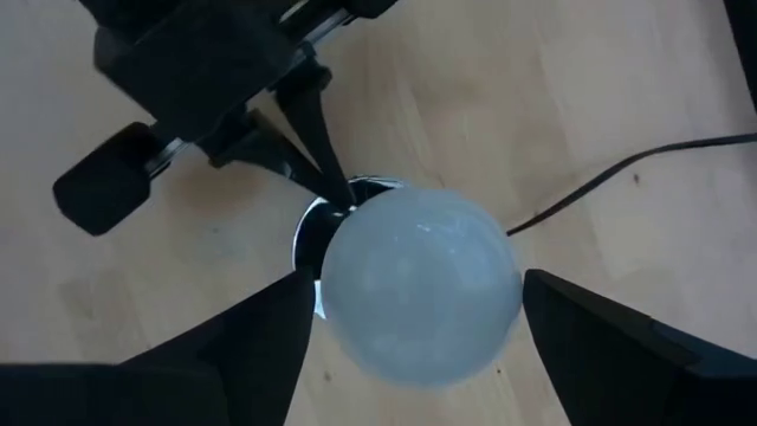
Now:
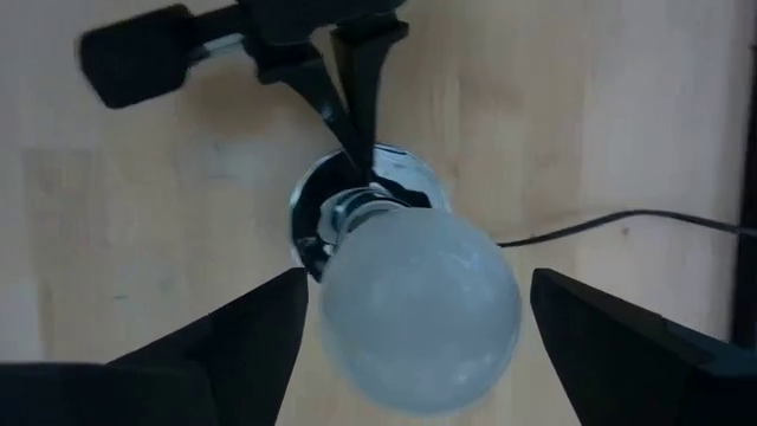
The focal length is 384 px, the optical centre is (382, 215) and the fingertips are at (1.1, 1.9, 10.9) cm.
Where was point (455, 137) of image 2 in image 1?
[427, 147]
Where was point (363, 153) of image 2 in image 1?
[340, 193]
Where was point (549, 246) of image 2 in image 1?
[558, 217]
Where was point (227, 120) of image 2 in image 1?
[215, 202]
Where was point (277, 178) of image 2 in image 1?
[275, 237]
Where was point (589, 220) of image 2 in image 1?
[593, 179]
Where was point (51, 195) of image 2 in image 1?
[92, 318]
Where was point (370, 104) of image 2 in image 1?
[328, 149]
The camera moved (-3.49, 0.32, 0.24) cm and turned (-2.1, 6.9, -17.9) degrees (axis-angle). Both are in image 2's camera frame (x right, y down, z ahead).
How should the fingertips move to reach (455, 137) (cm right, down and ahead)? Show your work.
Same point in image 1: (427, 147)
Lens distortion: small
Corrected for the turn = (427, 147) rotated by (2.1, -6.9, 17.9) degrees = (402, 143)
Disparity in x = 402 - 455 = -53 px
Pixels from centre = 402 - 382 = 20 px
Depth = (focal length * move right - pixels from centre * move ahead) / disparity = (384 * (-3.49) - 20 * 0.24) / (-53) = (-1340.16 - 4.8) / (-53) = -1344.96 / (-53) = 25.4 cm
Right of the camera = (x - centre x) * depth / focal length = (455 - 382) * 25.4 / 384 = 4.8 cm
Down from the camera = (y - centre y) * depth / focal length = (137 - 215) * 25.4 / 384 = -5.2 cm
From the fingertips = (right, down, depth) - fingertips = (4.8, -5.2, 25.4) - (1.1, 1.9, 10.9) = (3.7, -7.1, 14.5) cm
Would the fingertips close on that exact spot? no
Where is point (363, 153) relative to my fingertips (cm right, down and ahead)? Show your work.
Same point in image 1: (340, 193)
Lens distortion: small
Corrected for the turn = (340, 193) rotated by (2.1, -6.9, 17.9) degrees = (304, 159)
Disparity in x = 304 - 363 = -59 px
Pixels from centre = 304 - 382 = -78 px
Depth = (focal length * move right - pixels from centre * move ahead) / disparity = (384 * (-3.49) - (-78) * 0.24) / (-59) = (-1340.16 - (-18.72)) / (-59) = -1321.44 / (-59) = 22.4 cm
Right of the camera = (x - centre x) * depth / focal length = (363 - 382) * 22.4 / 384 = -1.1 cm
Down from the camera = (y - centre y) * depth / focal length = (153 - 215) * 22.4 / 384 = -3.6 cm
From the fingertips = (right, down, depth) - fingertips = (-1.1, -3.6, 22.4) - (1.1, 1.9, 10.9) = (-2.2, -5.5, 11.5) cm
Would the fingertips close on that exact spot? no
